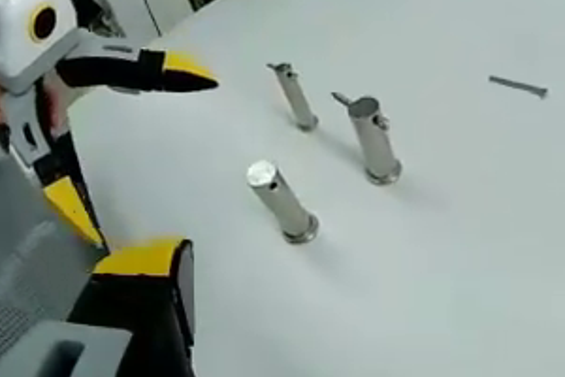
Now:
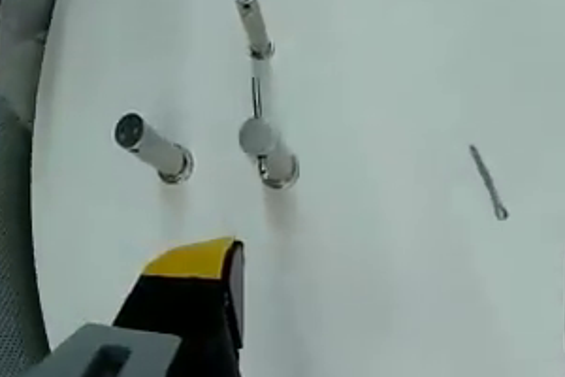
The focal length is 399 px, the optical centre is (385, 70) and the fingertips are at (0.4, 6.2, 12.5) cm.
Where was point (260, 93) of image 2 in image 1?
[329, 145]
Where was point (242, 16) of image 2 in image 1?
[284, 87]
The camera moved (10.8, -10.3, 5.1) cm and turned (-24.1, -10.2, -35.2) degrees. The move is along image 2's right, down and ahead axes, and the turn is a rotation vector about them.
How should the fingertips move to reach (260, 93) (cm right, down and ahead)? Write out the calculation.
Same point in image 1: (329, 145)
Lens distortion: small
Without the rotation = (329, 145) rotated by (24.1, 10.2, 35.2) degrees = (415, -40)
Disparity in x = 415 − 260 = 155 px
Pixels from centre = 415 − 385 = 30 px
Depth = (focal length × move right − pixels from centre × move ahead) / disparity = (399 × 10.8 − 30 × 5.1) / 155 = (4309.2 − 153) / 155 = 4156.2 / 155 = 26.8 cm
Right of the camera ≈ -8.7 cm
Down from the camera ≈ 1.6 cm
From the fingertips = (right, down, depth) − fingertips = (-8.7, 1.6, 26.8) − (0.4, 6.2, 12.5) = (-9.1, -4.6, 14.3) cm
Between the fingers? no
